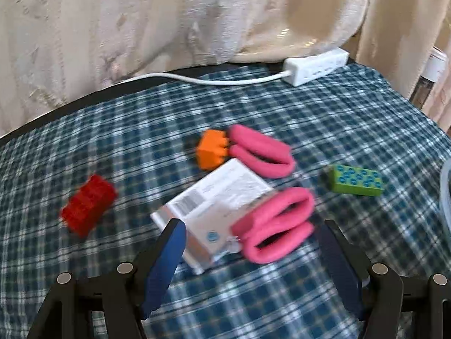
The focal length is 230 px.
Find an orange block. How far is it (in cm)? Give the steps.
Position in the image: (211, 149)
Edge pixels: (195, 149), (228, 150)
Apparent size = sqrt((228 - 195)**2 + (150 - 149)**2) = 33 px
True size ~ 3.4 cm
Distance from the camera = focal length * true size / apparent size = 230 * 3.4 / 33 = 23.7 cm
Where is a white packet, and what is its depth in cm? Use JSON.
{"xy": [213, 206], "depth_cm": 19.1}
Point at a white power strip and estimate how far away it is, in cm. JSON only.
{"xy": [315, 70], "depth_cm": 38.5}
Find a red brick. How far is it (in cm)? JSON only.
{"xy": [88, 204], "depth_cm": 17.7}
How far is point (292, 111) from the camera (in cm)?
32.5
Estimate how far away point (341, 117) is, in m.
0.325
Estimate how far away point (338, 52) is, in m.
0.417
